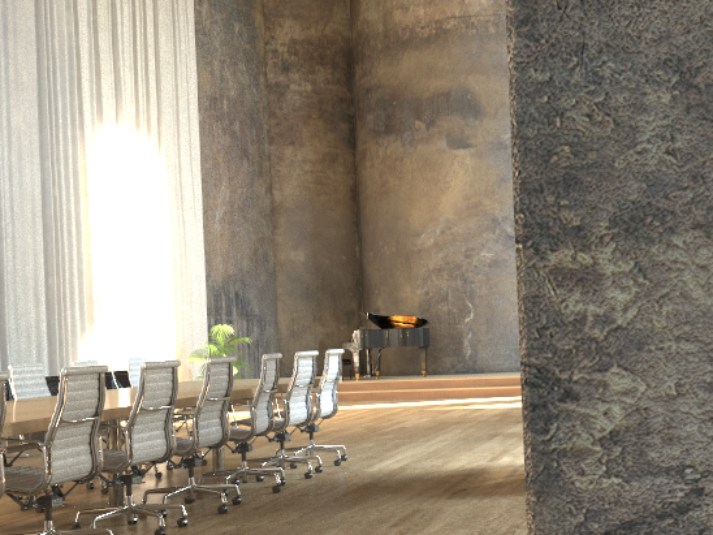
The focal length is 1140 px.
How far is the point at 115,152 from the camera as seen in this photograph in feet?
56.8

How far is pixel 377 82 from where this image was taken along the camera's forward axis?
945 inches

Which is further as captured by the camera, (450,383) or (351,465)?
(450,383)

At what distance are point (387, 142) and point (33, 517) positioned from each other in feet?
55.5

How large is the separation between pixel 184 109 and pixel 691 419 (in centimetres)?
1905

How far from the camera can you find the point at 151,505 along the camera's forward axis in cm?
683

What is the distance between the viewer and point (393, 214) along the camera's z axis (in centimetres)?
2357

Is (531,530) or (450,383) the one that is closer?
(531,530)

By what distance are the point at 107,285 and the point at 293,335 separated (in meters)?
7.74

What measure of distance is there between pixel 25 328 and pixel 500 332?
1064cm

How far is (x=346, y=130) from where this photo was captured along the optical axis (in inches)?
992

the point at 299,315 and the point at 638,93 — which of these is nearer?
the point at 638,93

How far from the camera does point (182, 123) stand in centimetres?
1973

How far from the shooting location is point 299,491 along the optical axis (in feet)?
27.3

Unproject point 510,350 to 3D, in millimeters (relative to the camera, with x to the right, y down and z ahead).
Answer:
(3059, 1656, 22561)

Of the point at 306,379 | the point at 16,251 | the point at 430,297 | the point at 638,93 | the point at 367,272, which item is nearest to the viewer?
the point at 638,93

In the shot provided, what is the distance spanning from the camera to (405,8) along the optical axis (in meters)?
23.5

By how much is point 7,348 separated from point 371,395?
800 centimetres

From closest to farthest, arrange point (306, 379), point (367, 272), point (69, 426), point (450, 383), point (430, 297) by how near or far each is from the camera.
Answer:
point (69, 426) → point (306, 379) → point (450, 383) → point (430, 297) → point (367, 272)

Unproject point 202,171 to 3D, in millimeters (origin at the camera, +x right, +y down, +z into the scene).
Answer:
(-2766, -1713, 20794)

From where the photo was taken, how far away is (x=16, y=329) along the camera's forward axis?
14467 millimetres

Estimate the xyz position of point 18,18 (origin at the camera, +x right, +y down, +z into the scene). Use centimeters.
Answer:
(-433, -317, 1504)

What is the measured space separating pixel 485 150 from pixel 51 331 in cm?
1053
